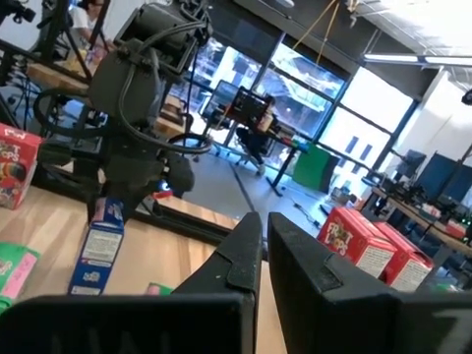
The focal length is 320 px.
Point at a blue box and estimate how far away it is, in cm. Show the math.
Pixel: (105, 231)
Edges: (83, 244), (116, 255)
Size in pixels = √((116 − 83)² + (255 − 244)²) = 35 px
Physical size ≈ 4.0 cm
Distance = focal length × physical size / size in pixels = 320 × 4.0 / 35 = 36.6 cm
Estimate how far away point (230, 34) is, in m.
4.044
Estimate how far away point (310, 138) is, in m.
4.666
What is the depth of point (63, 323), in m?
0.036
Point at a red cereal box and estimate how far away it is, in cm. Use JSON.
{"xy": [409, 266], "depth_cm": 35.6}
